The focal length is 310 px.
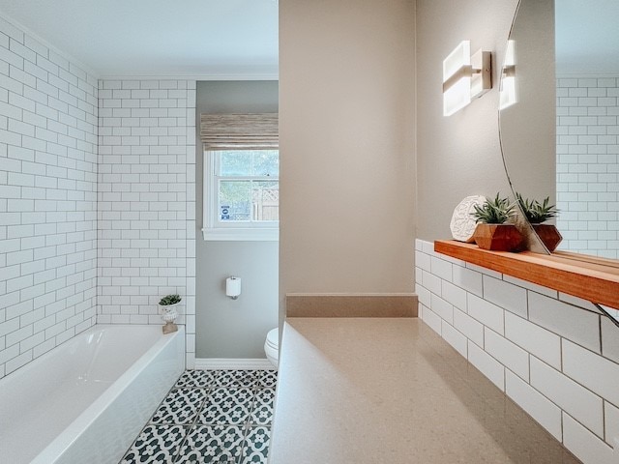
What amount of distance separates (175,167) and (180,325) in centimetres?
145

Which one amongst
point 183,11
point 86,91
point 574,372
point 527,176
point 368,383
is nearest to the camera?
point 574,372

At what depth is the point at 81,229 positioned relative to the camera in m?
2.66

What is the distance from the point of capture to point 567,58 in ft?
1.89

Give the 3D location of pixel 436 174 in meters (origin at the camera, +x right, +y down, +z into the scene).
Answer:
(0.50, -0.22, 1.20)

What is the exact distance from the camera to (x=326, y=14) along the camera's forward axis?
4.63 feet

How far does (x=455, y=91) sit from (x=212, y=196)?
231cm

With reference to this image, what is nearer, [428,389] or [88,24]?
[428,389]

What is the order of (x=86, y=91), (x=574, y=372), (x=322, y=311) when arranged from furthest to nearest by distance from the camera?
(x=86, y=91) → (x=322, y=311) → (x=574, y=372)

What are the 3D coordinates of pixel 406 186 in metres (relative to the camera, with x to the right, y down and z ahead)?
(0.44, -0.21, 1.41)

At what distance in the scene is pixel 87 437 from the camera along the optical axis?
148cm

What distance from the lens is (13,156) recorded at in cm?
205

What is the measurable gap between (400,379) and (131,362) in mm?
2655

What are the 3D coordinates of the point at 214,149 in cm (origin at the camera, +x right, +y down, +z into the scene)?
(-87, -75, 280)

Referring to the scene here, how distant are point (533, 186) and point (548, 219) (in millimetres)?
85

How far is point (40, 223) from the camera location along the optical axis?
2.25 meters

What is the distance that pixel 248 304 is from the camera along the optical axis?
9.36 feet

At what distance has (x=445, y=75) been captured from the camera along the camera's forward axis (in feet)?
3.55

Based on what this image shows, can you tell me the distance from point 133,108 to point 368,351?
2.94 m

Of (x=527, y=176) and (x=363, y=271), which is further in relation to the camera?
(x=363, y=271)

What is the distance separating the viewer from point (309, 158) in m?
1.41

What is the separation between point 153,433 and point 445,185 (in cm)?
227

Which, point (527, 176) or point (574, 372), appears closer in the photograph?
point (574, 372)
